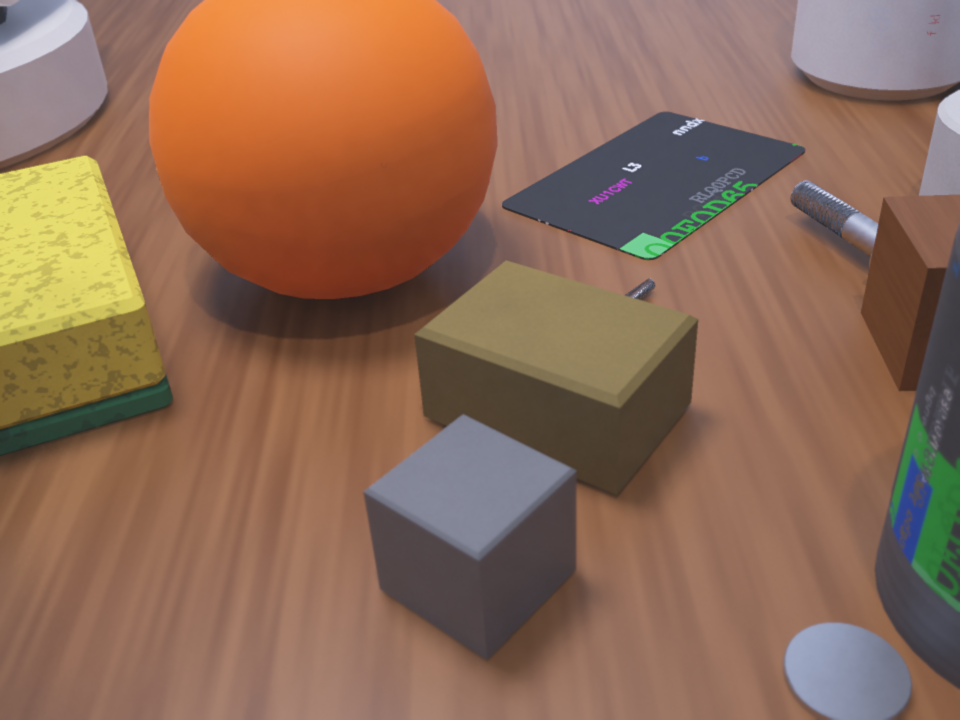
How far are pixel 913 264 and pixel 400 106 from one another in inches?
4.36

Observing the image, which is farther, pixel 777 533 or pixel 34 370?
pixel 34 370

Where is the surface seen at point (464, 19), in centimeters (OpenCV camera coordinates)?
(-0.7, -14.9, 44.0)

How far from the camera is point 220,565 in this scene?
0.609 feet

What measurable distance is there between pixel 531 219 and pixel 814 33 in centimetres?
13.3

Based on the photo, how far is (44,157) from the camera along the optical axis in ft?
1.126

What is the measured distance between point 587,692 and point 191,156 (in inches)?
5.42

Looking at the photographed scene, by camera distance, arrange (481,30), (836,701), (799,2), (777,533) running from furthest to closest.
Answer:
(481,30) → (799,2) → (777,533) → (836,701)

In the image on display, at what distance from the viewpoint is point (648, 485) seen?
19.6 cm

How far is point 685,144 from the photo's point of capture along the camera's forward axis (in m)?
0.321

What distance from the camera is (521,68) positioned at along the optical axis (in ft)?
1.269

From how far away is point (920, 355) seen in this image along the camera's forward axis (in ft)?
0.688

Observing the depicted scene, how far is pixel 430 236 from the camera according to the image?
9.10 inches

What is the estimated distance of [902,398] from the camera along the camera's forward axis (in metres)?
0.213

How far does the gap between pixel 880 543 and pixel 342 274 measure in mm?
126

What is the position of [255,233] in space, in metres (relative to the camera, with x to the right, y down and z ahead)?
(-0.049, -0.028, 0.219)

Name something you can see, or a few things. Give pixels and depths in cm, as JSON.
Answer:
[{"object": "coin", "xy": [846, 674], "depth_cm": 15.7}, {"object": "card", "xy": [654, 183], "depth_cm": 30.0}]

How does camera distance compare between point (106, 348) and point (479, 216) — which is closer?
point (106, 348)
